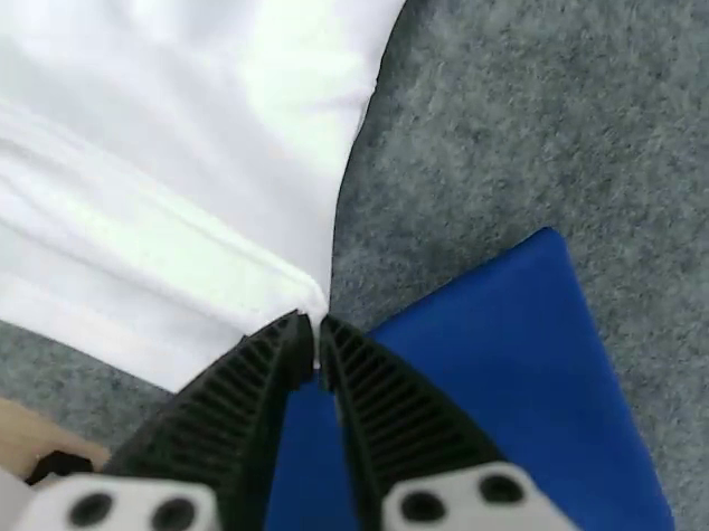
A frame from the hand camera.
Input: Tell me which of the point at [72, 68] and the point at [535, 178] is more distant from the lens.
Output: point at [535, 178]
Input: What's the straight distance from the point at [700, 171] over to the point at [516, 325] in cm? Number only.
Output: 11
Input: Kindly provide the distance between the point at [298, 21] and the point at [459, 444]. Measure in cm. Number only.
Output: 13
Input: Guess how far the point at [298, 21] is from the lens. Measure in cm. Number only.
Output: 15
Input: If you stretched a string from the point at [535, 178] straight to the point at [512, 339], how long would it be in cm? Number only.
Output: 6
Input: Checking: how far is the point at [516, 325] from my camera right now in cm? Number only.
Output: 19
